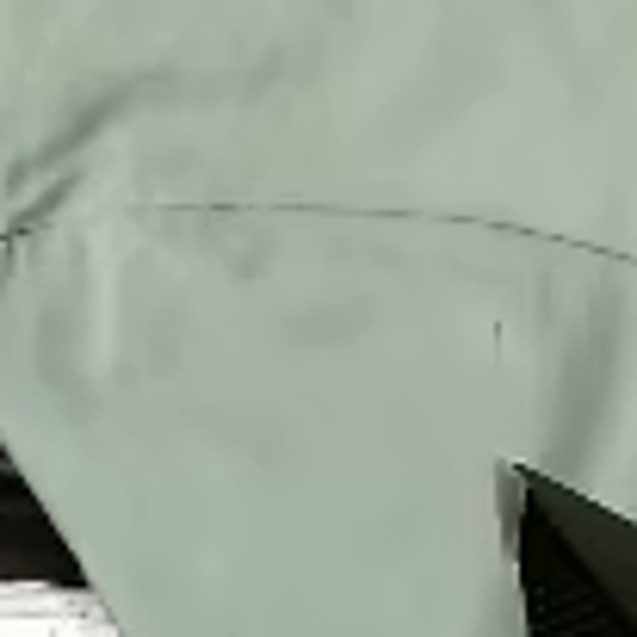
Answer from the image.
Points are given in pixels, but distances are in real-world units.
<question>distance point (x=287, y=312) and point (x=151, y=572)</question>
<answer>0.051 m</answer>
<question>Say which is nearer to the lens: point (x=95, y=77) or point (x=590, y=108).</question>
<answer>Point (x=95, y=77)</answer>
<question>Is distance camera to point (x=151, y=572) smaller than 0.5 m? Answer yes or no.</question>
<answer>Yes</answer>
<question>What's the range from the camera to point (x=287, y=312)?</question>
<answer>0.258 m</answer>
<question>Work out how far point (x=46, y=374) is from the camera's viewpoint.</question>
<answer>0.237 m</answer>
<question>What is the depth value of point (x=349, y=275)?</question>
<answer>0.262 m</answer>
